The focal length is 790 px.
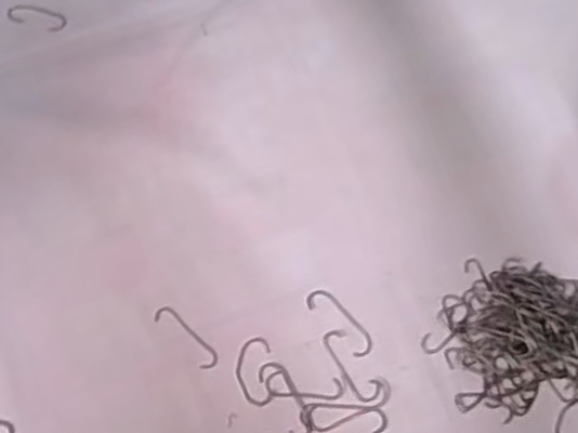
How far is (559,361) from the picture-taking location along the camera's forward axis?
47.7 centimetres

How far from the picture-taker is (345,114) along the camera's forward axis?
20.76 inches

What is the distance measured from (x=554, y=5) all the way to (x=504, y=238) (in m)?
0.17

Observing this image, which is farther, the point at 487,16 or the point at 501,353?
the point at 487,16

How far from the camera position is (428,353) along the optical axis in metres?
0.48

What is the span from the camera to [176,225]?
492 mm

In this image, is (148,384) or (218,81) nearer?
(148,384)

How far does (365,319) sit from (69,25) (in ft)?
0.92

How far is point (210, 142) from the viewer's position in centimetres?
51.3

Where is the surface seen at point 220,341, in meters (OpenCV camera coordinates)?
(-0.041, 0.074, 0.472)

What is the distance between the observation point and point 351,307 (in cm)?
48.3

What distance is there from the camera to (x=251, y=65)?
53.3 centimetres

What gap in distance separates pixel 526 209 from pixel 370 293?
11.8 cm

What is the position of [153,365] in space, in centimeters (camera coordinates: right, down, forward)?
(-7.9, 8.6, 46.3)

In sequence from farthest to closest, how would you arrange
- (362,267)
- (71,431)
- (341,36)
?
(341,36), (362,267), (71,431)

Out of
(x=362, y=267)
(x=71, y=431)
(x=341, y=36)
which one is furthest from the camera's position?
(x=341, y=36)

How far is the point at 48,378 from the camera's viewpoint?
455mm

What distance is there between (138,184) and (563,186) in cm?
27.4

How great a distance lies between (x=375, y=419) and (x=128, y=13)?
31.2cm

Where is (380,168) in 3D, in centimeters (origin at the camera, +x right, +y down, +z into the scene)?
(5.9, -3.1, 51.3)

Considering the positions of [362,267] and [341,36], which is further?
[341,36]

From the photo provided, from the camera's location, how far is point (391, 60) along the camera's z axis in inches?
21.33

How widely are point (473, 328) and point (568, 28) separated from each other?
0.726ft
